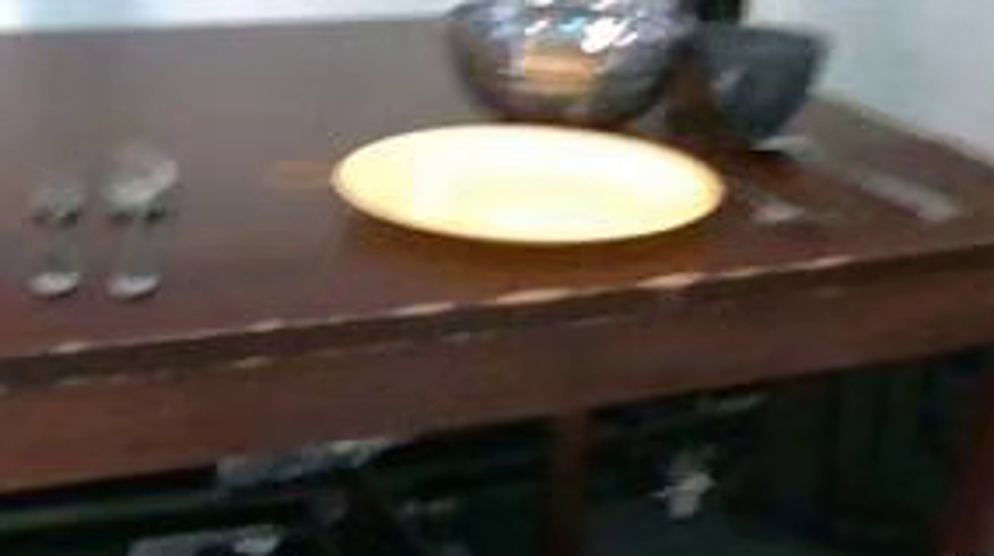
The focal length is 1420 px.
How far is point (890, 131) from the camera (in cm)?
87.4
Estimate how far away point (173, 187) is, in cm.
73.0
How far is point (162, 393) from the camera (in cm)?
57.3
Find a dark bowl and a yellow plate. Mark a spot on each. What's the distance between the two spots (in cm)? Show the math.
Dark bowl: pixel (565, 57), depth ≈ 85.5 cm
Yellow plate: pixel (456, 180), depth ≈ 74.3 cm
Offset across the image ≈ 11.4 cm
Depth offset = 85.5 − 74.3 = 11.2 cm
Straight-line distance = √(offset across the image² + depth offset²) = √(11.4² + 11.2²) = 16.0 cm
